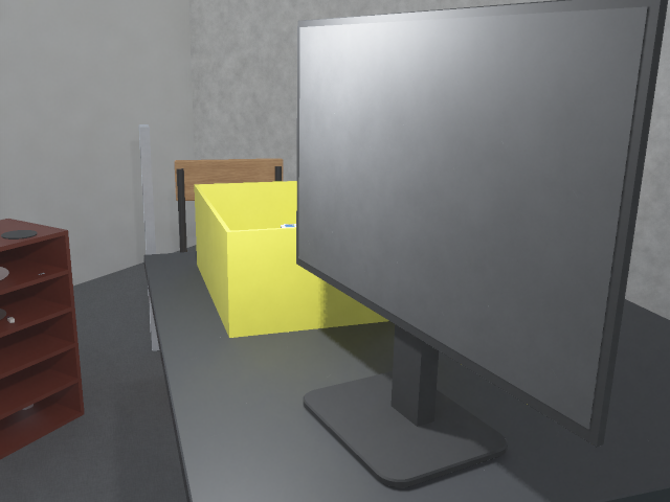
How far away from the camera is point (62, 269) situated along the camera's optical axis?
2.268 metres

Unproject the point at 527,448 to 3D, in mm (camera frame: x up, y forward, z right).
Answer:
(-225, 777, 219)

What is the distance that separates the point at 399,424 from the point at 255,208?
0.730 m

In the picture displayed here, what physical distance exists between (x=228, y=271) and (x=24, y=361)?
4.817 feet

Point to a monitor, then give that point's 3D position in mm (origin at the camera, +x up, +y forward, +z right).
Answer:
(474,210), at (38, 648, 133)

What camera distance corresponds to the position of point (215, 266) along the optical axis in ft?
3.815

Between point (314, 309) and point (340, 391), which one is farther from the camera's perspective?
point (314, 309)

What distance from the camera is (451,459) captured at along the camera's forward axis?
0.734 meters

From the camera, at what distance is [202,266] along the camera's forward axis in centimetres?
133.5

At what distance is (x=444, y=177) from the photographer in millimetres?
683

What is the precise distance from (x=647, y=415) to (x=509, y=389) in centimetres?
32.7

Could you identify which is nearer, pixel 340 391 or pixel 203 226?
pixel 340 391

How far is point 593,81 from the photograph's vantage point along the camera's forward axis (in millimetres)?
512

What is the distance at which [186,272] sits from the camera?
137.5 cm

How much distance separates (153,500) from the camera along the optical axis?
1968 millimetres

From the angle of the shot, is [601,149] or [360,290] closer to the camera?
[601,149]

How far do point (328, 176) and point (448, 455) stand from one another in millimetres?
381

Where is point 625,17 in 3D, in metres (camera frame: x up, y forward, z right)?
(0.165, 0.482, 0.205)
